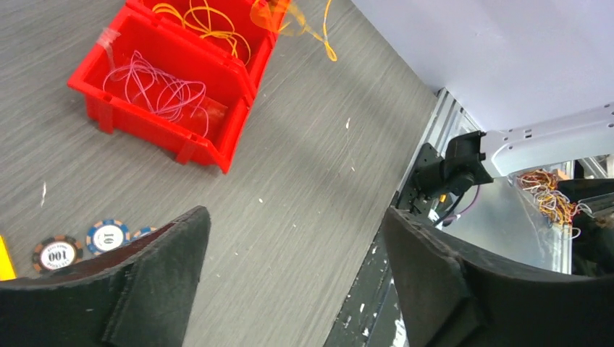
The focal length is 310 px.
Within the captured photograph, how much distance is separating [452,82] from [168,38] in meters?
0.674

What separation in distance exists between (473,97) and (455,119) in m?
0.074

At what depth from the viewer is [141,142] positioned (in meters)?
0.384

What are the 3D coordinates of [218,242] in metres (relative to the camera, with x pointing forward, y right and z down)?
(0.395, -0.112, 0.086)

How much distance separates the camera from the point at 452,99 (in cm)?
79.7

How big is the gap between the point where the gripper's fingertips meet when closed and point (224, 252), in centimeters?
27.9

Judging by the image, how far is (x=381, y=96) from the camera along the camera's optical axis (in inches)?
25.77

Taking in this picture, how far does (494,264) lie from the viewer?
7.7 centimetres

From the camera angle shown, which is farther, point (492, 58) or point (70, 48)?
point (492, 58)

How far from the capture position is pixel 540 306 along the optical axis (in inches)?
2.13

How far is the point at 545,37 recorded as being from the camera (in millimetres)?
616

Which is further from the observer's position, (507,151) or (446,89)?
(446,89)

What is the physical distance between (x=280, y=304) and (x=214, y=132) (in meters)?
0.249

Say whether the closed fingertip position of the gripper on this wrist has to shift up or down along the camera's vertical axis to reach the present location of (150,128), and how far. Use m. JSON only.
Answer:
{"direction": "up", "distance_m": 0.070}

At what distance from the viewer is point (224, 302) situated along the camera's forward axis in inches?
14.88

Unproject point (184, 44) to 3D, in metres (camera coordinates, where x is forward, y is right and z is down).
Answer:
(0.367, -0.144, -0.154)

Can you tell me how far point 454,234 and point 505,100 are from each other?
361 millimetres

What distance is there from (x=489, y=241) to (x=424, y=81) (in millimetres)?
404

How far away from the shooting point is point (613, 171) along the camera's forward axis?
1155 mm

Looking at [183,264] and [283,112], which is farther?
[283,112]

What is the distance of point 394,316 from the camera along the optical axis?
1.624 feet

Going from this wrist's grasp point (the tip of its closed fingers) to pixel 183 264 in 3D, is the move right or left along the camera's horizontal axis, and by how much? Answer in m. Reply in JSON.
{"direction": "left", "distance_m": 0.042}

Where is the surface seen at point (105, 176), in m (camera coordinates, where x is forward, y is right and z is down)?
(0.353, -0.230, 0.002)

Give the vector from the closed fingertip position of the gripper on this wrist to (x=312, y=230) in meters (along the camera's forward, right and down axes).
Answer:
(0.321, 0.011, 0.067)

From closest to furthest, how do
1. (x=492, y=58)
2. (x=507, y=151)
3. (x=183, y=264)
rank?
(x=183, y=264)
(x=507, y=151)
(x=492, y=58)

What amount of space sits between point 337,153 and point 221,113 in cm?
20.8

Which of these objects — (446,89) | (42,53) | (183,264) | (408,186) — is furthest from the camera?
(446,89)
